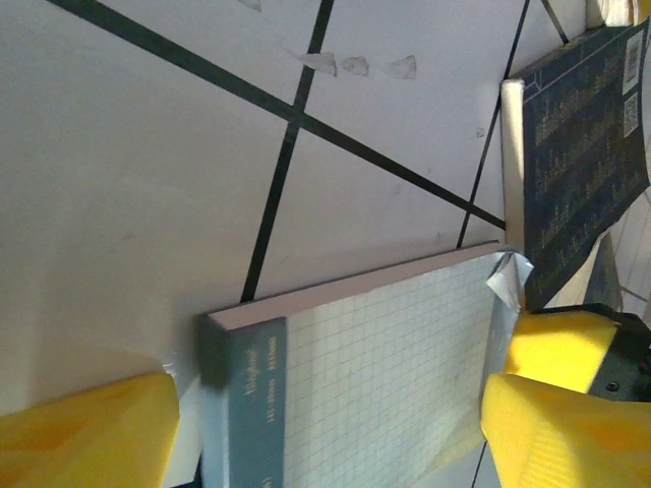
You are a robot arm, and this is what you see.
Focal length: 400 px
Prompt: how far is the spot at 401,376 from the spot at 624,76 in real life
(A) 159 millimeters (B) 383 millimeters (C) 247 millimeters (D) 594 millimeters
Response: C

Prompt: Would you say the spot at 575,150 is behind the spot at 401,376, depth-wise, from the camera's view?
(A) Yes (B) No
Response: A

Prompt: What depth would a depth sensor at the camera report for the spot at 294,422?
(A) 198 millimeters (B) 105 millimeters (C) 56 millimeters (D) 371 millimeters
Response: B

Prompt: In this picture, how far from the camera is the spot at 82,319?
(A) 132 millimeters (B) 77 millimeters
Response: B

